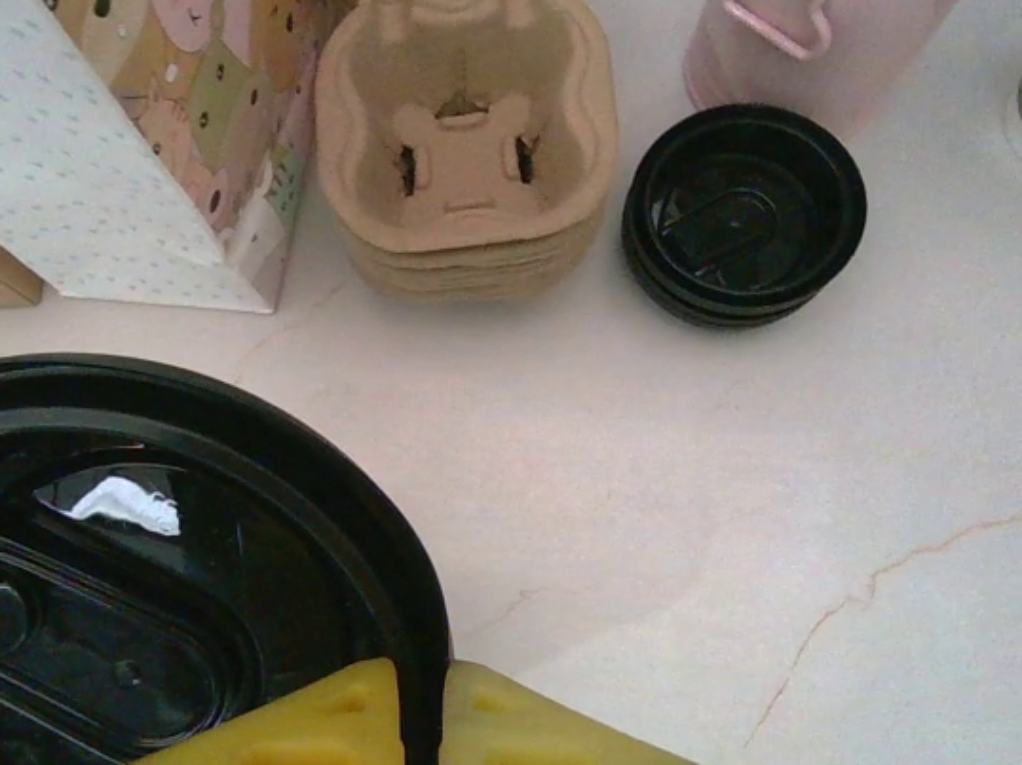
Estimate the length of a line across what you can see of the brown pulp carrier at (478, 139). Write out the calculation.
Physical span ≈ 10.7 cm
Opposite edges: (316, 139), (618, 139)
Span in pixels = 618 - 316 = 302 px
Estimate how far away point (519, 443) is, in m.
0.33
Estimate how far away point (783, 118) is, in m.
0.30
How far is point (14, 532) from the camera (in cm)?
10.4
